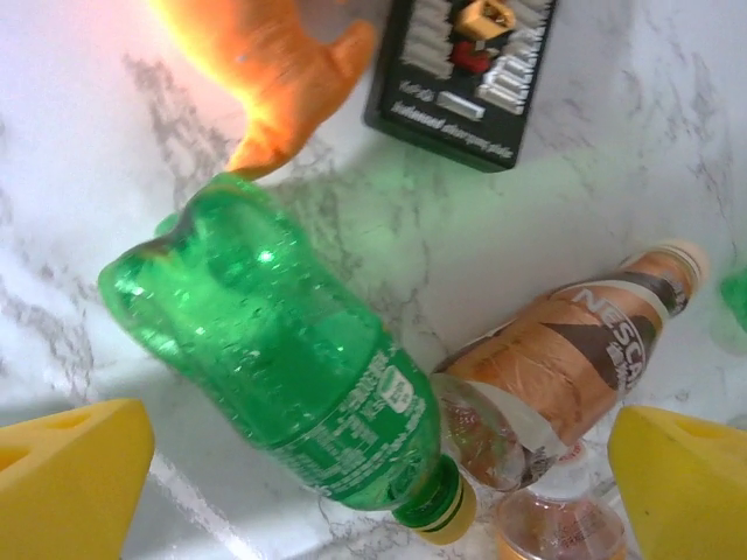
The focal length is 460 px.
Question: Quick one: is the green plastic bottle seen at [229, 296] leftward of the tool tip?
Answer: Yes.

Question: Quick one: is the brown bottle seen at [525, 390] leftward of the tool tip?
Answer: No.

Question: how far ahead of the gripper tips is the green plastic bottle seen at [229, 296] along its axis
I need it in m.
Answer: 0.036 metres.

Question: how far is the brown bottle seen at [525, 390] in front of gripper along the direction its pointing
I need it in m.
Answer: 0.054 metres.

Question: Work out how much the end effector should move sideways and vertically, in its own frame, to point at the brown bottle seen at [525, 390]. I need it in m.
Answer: Right by 0.053 metres; down by 0.042 metres.

